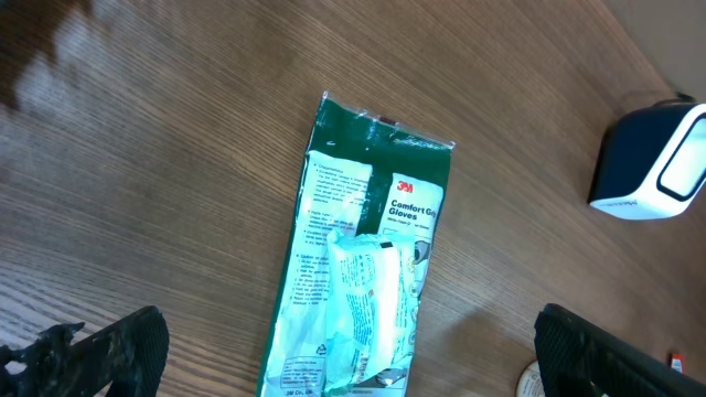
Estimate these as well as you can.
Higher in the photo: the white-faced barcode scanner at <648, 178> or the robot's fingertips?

the white-faced barcode scanner at <648, 178>

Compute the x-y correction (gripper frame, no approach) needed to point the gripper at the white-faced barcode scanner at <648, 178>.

right 0.298 meters and down 0.066 meters

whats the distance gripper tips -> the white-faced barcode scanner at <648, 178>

~0.402 meters

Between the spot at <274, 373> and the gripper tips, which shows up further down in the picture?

the spot at <274, 373>

